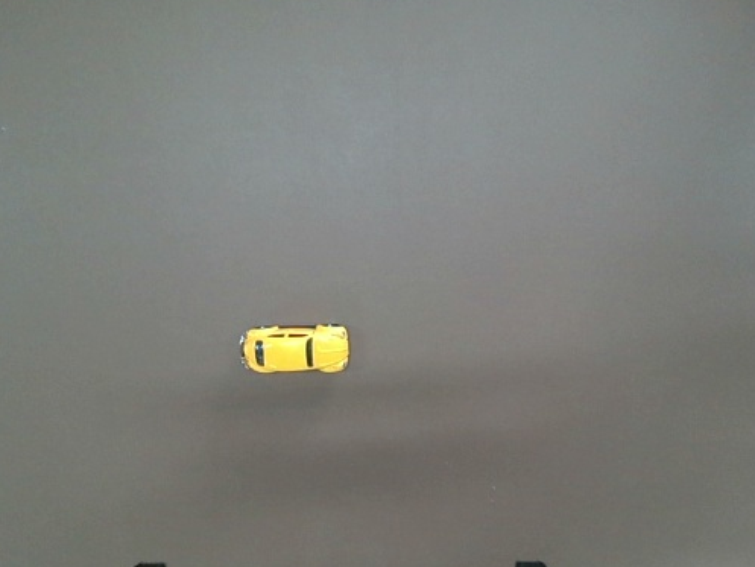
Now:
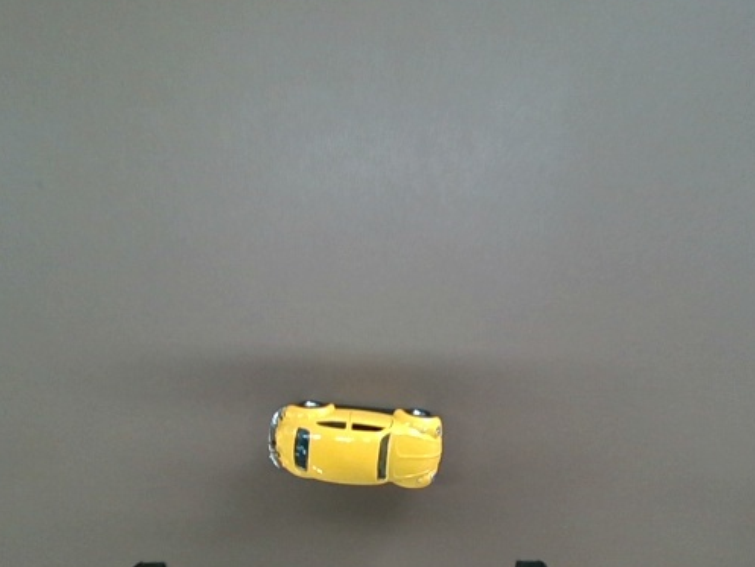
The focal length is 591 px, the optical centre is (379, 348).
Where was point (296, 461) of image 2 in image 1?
[258, 362]
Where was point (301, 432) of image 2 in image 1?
[258, 343]
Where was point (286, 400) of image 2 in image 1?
[246, 327]
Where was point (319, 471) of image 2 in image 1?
[273, 366]
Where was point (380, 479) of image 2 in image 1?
[310, 367]
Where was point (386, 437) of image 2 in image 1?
[310, 339]
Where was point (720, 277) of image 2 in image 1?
[507, 217]
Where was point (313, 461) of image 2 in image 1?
[268, 361]
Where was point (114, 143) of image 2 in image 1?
[120, 179]
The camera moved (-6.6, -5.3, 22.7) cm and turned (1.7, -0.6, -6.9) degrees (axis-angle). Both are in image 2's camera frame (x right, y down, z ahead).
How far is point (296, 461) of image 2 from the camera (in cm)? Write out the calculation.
Match in image 1: (258, 362)
Lens distortion: small
Without the rotation = (258, 362) rotated by (-1.7, 0.6, 6.9) degrees = (262, 365)
Parallax in y = 365 − 461 = -96 px
Pixels from centre = 365 − 348 = 17 px
Depth = (focal length × move down − pixels from centre × move ahead) / parallax = (591 × (-5.3) − 17 × 22.7) / (-96) = (-3132.3 − 385.9) / (-96) = -3518.2 / (-96) = 36.6 cm
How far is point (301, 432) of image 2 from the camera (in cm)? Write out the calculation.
Match in image 1: (258, 343)
Lens distortion: small
Without the rotation = (258, 343) rotated by (-1.7, 0.6, 6.9) degrees = (265, 346)
Parallax in y = 346 − 432 = -86 px
Pixels from centre = 346 − 348 = -2 px
Depth = (focal length × move down − pixels from centre × move ahead) / parallax = (591 × (-5.3) − (-2) × 22.7) / (-86) = (-3132.3 − (-45.4)) / (-86) = -3086.9 / (-86) = 35.9 cm
